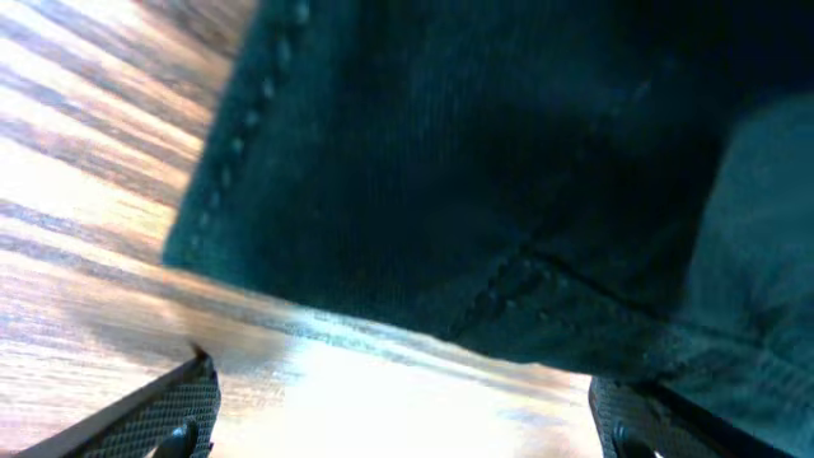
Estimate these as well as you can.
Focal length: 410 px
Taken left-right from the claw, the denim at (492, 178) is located 0.5 in right.
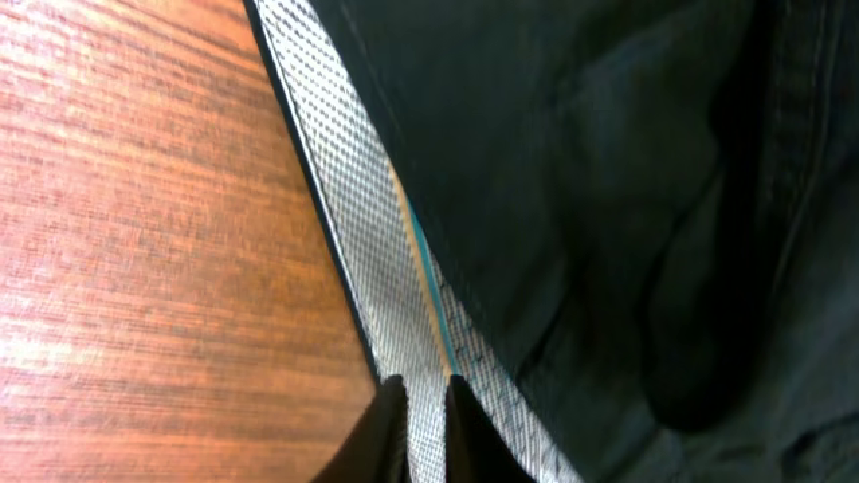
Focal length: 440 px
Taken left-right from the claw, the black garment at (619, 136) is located 2.2 in right.
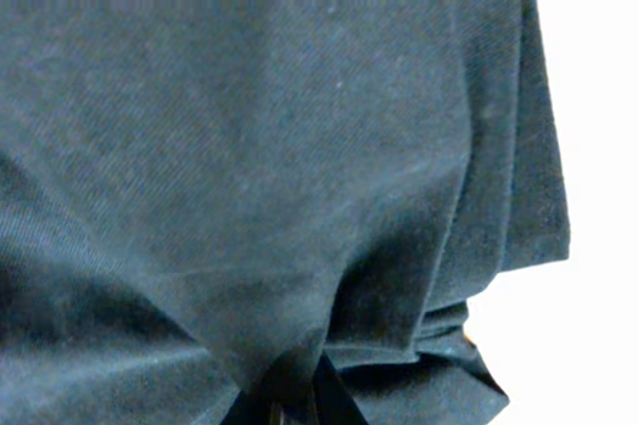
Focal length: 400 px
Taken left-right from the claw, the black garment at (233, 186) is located 0.5 in left.
